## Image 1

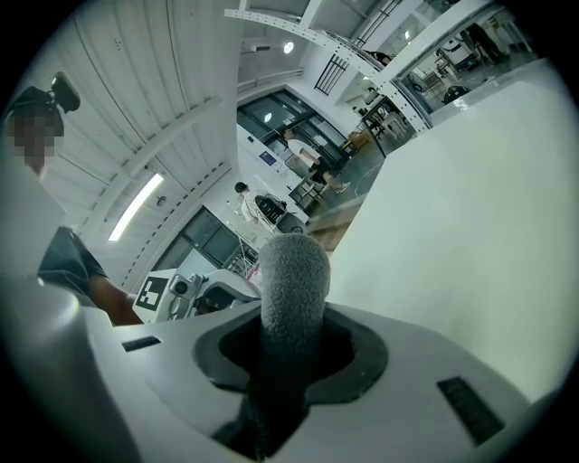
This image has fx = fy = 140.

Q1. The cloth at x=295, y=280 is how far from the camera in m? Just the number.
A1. 0.07

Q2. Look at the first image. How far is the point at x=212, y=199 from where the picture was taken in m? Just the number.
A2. 3.08

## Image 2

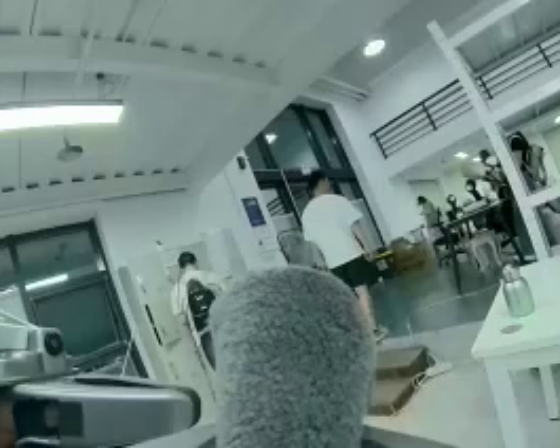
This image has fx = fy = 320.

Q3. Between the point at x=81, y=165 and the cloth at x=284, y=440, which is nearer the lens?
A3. cloth at x=284, y=440

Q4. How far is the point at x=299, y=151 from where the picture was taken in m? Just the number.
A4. 6.50

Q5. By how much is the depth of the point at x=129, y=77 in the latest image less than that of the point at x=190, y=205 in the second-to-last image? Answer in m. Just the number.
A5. 0.64

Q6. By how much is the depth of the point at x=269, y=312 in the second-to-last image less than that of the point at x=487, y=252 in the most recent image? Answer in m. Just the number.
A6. 3.33

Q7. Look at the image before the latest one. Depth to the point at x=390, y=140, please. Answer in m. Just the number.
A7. 2.11

